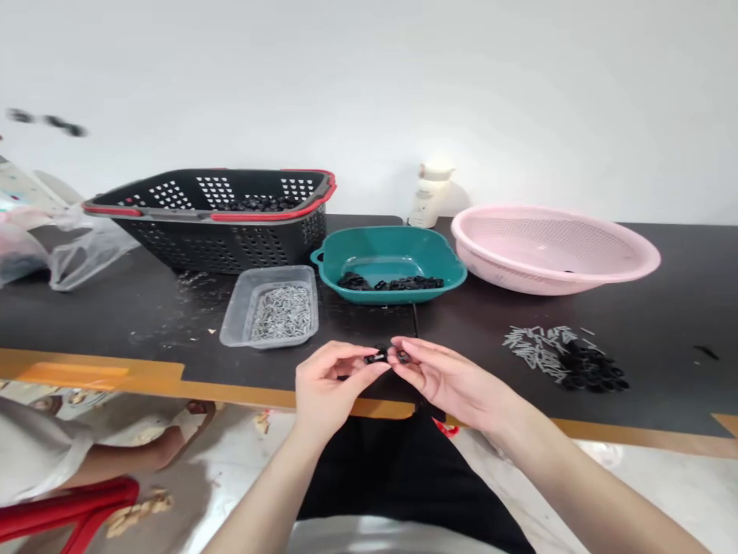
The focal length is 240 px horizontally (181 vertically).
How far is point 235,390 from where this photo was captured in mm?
278

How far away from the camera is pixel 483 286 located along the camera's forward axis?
474 millimetres

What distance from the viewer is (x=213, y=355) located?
320 millimetres

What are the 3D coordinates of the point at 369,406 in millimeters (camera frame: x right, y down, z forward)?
(-1, 191, 276)

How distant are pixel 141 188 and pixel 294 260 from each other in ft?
1.075

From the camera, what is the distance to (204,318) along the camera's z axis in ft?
1.201

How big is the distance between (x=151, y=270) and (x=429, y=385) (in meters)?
0.554

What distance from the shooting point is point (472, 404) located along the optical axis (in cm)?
23.2

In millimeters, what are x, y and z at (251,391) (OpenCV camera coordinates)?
(-140, 180, 281)

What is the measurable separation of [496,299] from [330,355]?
0.374 meters

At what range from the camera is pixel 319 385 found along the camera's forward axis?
0.731 feet

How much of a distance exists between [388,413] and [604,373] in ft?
0.891

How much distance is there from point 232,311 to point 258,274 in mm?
99

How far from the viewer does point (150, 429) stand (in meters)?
0.804

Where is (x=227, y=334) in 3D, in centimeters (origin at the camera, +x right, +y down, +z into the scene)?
(-17.2, 9.1, 28.4)

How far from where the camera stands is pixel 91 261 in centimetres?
42.1

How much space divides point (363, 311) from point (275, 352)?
0.496ft

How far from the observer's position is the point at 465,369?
9.23 inches
